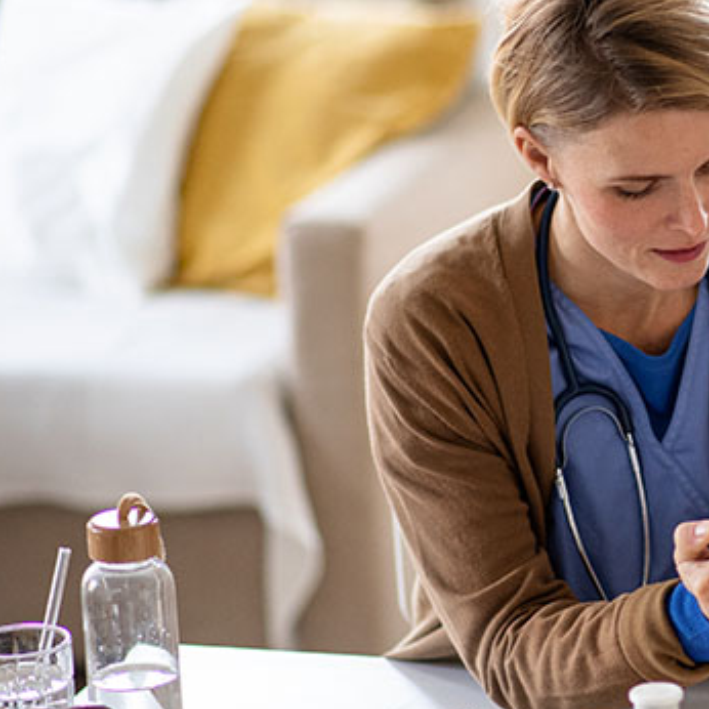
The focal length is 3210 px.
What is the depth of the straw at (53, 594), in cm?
227.1
